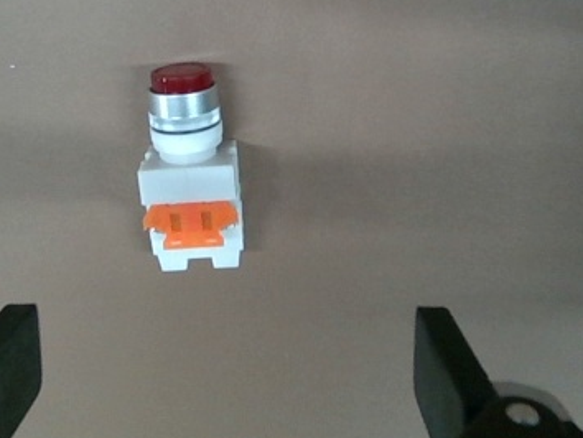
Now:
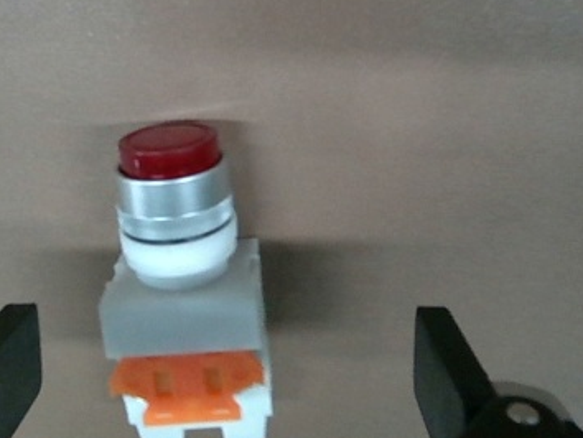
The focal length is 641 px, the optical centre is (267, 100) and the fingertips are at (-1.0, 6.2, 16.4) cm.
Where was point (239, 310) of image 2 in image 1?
[224, 176]
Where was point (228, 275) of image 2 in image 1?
[216, 156]
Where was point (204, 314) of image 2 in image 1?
[202, 178]
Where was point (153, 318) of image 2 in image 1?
[170, 180]
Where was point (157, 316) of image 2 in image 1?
[173, 179]
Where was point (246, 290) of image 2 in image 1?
[228, 163]
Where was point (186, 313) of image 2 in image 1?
[191, 177]
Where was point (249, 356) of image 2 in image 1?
[229, 205]
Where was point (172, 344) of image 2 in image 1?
[182, 197]
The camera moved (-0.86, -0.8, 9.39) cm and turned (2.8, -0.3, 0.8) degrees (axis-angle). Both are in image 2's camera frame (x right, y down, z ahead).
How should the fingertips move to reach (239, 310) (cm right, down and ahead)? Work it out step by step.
Same point in image 1: (224, 176)
Lens distortion: small
Corrected for the turn = (224, 176) rotated by (-2.8, 0.3, -0.8) degrees = (228, 209)
Shift in y = 209 − 310 = -101 px
Pixels from centre = 209 − 100 = 109 px
Depth = (focal length × move down − pixels from centre × move ahead) / shift = (641 × (-0.8) − 109 × 9.39) / (-101) = (-512.8 − 1023.51) / (-101) = -1536.31 / (-101) = 15.2 cm
Right of the camera = (x − centre x) × depth / focal length = (239 − 267) × 15.2 / 641 = -0.7 cm
Down from the camera = (y − centre y) × depth / focal length = (310 − 100) × 15.2 / 641 = 5.0 cm
Offset = (right, down, depth) − fingertips = (-0.7, 5.0, 15.2) − (-1.0, 6.2, 16.4) = (0.3, -1.2, -1.2) cm
Between the fingers? maybe
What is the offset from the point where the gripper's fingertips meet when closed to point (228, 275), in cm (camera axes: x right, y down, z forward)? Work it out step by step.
Same point in image 1: (216, 156)
Lens distortion: small
Corrected for the turn = (216, 156) rotated by (-2.8, 0.3, -0.8) degrees = (220, 188)
Shift in y = 188 − 275 = -87 px
Pixels from centre = 188 − 100 = 88 px
Depth = (focal length × move down − pixels from centre × move ahead) / shift = (641 × (-0.8) − 88 × 9.39) / (-87) = (-512.8 − 826.32) / (-87) = -1339.12 / (-87) = 15.4 cm
Right of the camera = (x − centre x) × depth / focal length = (228 − 267) × 15.4 / 641 = -0.9 cm
Down from the camera = (y − centre y) × depth / focal length = (275 − 100) × 15.4 / 641 = 4.2 cm
Offset = (right, down, depth) − fingertips = (-0.9, 4.2, 15.4) − (-1.0, 6.2, 16.4) = (0.1, -2.0, -1.0) cm
Between the fingers? no
